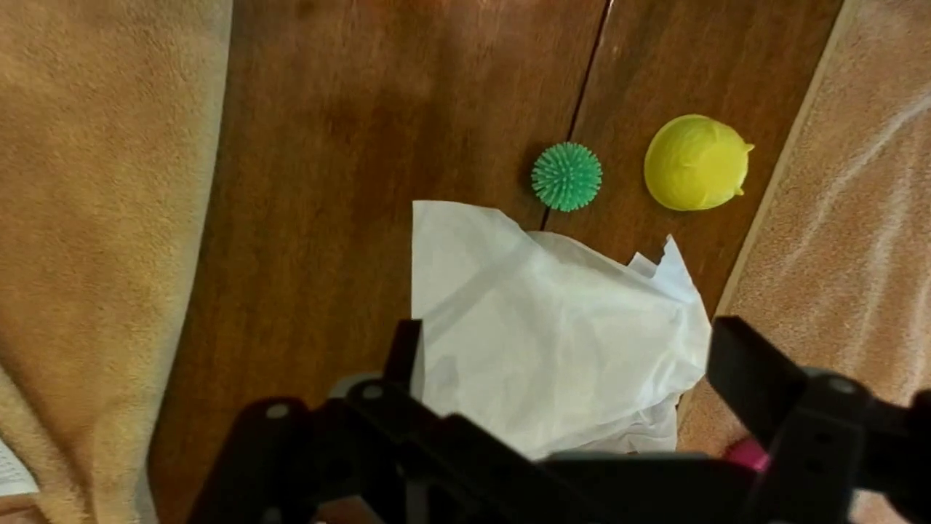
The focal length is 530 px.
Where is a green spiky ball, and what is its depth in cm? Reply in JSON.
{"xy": [566, 177], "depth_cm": 29.6}
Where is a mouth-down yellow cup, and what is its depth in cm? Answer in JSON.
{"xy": [695, 165], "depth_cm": 30.4}
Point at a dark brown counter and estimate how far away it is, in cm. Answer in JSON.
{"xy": [313, 219], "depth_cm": 30.6}
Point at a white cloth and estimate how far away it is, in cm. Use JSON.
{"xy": [553, 335], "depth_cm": 34.2}
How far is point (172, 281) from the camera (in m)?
0.29
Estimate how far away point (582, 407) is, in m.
0.35
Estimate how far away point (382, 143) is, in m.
0.30
